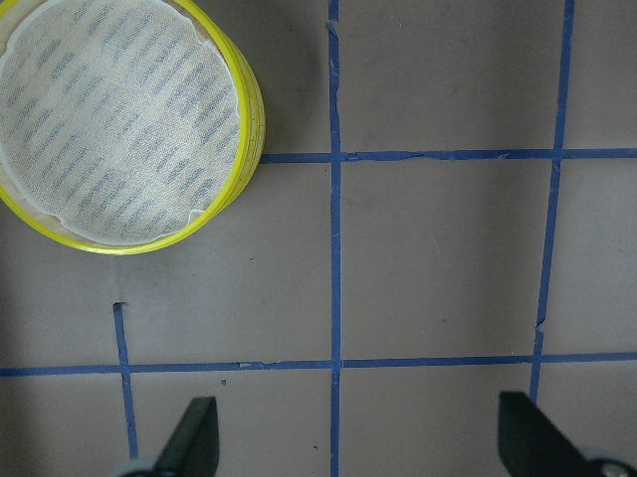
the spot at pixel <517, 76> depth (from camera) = 475mm
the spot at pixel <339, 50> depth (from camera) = 467mm
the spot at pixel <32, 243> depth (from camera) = 503mm
